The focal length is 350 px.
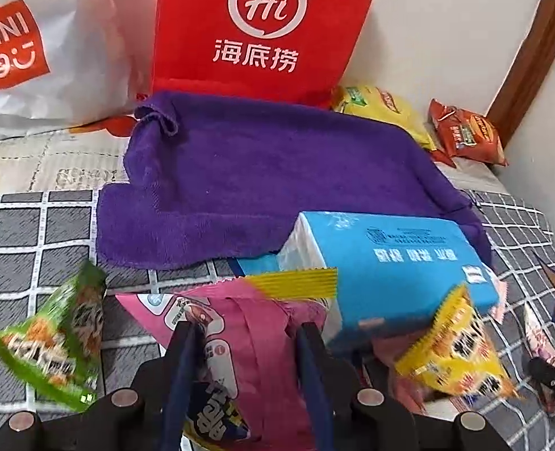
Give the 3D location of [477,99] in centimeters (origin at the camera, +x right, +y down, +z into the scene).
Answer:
(42.7, -26.7, 61.9)

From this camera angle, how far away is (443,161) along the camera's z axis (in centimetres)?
52.3

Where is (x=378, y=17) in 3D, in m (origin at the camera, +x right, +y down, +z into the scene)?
(0.162, -0.321, 0.456)

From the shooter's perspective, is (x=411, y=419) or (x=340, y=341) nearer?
(x=411, y=419)

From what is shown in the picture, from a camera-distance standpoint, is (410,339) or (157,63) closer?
(410,339)

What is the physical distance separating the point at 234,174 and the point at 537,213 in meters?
0.557

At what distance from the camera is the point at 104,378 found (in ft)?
0.552

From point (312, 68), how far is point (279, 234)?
0.771 feet

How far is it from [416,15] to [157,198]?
506 millimetres

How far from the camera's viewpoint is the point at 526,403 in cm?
22.4

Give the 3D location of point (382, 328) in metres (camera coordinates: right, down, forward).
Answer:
(0.063, 0.060, 0.195)

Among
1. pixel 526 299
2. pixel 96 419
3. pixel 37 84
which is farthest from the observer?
pixel 526 299

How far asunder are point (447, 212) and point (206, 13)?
336 millimetres

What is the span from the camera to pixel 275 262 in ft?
0.863

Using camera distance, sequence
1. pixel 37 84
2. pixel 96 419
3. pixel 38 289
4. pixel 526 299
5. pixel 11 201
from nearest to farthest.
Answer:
pixel 96 419, pixel 38 289, pixel 11 201, pixel 37 84, pixel 526 299

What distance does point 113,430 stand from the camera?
56 mm

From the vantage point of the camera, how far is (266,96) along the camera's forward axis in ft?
1.299

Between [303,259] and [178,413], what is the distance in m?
0.159

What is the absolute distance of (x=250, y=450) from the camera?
0.101 meters

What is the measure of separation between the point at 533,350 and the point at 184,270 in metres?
0.352

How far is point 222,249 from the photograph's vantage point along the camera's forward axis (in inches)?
9.34

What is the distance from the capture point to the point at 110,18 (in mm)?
286

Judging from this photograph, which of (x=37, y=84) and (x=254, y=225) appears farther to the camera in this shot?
(x=37, y=84)
